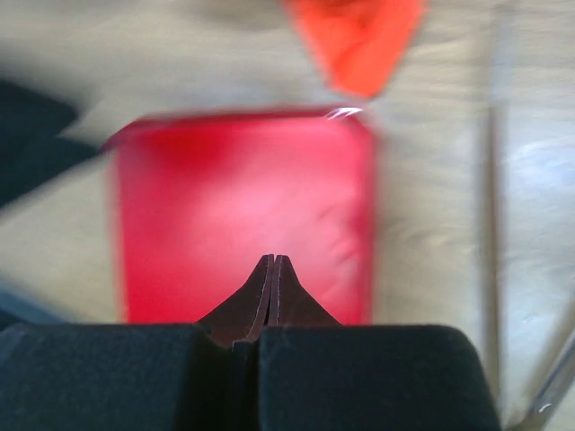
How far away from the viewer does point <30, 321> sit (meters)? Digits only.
0.411
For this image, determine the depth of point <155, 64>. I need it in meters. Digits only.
0.316
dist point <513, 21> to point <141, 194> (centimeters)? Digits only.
26.9
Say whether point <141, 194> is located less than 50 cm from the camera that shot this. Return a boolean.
True
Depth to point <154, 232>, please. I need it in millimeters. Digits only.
248
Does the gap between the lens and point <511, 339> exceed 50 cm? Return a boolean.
False
